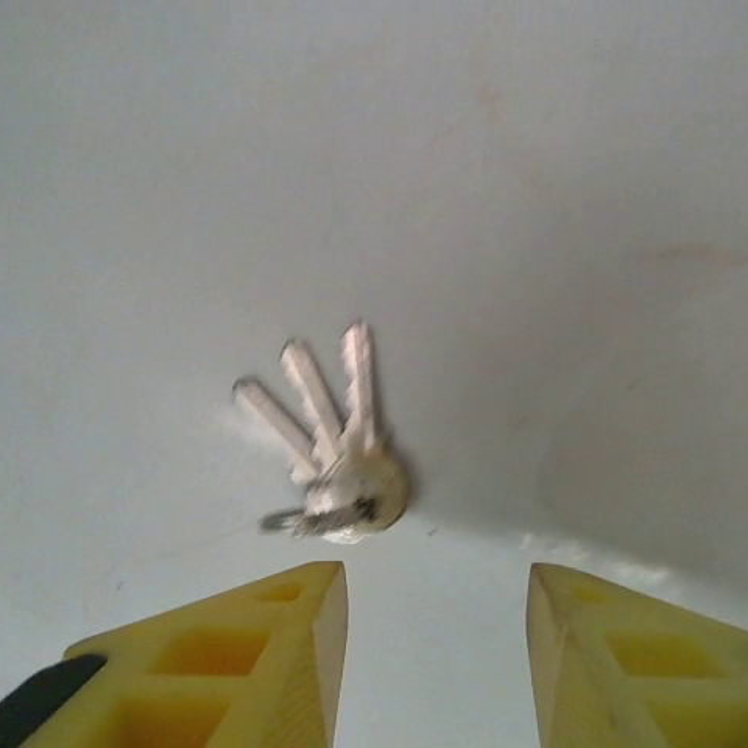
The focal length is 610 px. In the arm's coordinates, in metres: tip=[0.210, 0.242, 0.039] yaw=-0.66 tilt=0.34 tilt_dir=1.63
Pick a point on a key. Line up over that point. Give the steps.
Key: at (357, 490)
Spot straight below the gripper: (467, 522)
Error right in the image ≈ -0.021 m
Error up in the image ≈ 0.005 m
Image right, in the arm's axes = (cos(yaw), sin(yaw)) = (cos(-0.66), sin(-0.66)) = (0.790, -0.613)
Image up, in the arm's axes = (-sin(yaw), cos(yaw)) = (0.613, 0.790)
Move = error right × image right + error up × image up = -0.021 × (0.790, -0.613) + 0.005 × (0.613, 0.790) = (-0.014, 0.017) m
New position = tip + move = (0.210, 0.242) + (-0.014, 0.017) = (0.196, 0.259) m
Length of the move = √((-0.014)² + 0.017²) = 0.022 m
Lined up before moving (within 0.02 m)? 0.022 ≥ 0.02, so no
